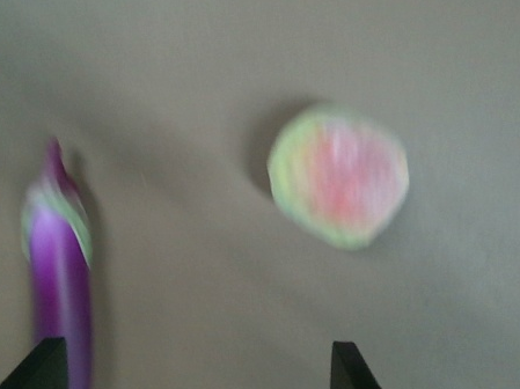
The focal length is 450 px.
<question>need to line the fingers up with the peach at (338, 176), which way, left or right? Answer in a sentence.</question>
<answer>Aligning the TCP with the peach at (338, 176) requires a shift to the right.</answer>
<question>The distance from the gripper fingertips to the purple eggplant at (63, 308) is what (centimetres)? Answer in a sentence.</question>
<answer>Measured at the fingertips, my distance to the purple eggplant at (63, 308) is 14.1 cm.</answer>
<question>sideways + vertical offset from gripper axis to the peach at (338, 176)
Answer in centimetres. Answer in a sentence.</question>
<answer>The in-plane displacement from the gripper axis to the peach at (338, 176) amounts to 6.6 cm right and 6.7 cm up.</answer>
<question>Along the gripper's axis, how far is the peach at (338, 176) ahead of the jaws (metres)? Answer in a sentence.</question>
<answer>The fingertips would come level with the peach at (338, 176) after a forward move of 0.069 m.</answer>
